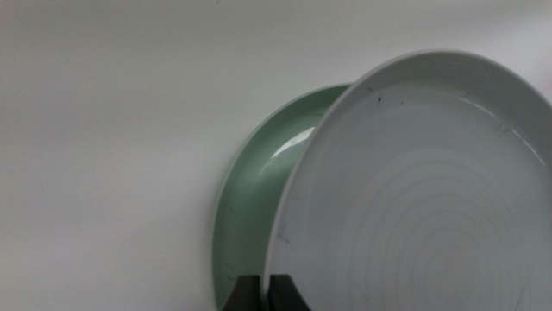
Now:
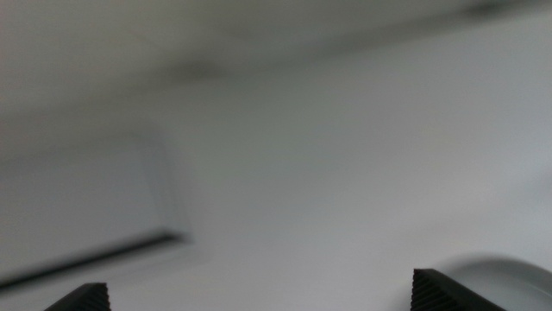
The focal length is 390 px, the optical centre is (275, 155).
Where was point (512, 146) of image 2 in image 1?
out of view
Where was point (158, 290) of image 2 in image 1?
out of view
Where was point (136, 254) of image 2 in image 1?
out of view
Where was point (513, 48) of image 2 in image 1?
out of view
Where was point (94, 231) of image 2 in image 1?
out of view
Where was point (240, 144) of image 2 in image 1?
out of view
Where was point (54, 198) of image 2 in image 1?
out of view
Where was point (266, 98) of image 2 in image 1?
out of view
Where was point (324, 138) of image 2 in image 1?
out of view
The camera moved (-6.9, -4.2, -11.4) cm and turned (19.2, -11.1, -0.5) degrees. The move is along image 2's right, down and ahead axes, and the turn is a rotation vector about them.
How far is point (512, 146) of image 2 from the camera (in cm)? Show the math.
In image 1: out of view, so can't triangulate
Estimated depth: about 37.4 cm
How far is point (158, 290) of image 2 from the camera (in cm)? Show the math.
In image 1: out of view, so can't triangulate
Estimated depth: about 30.8 cm
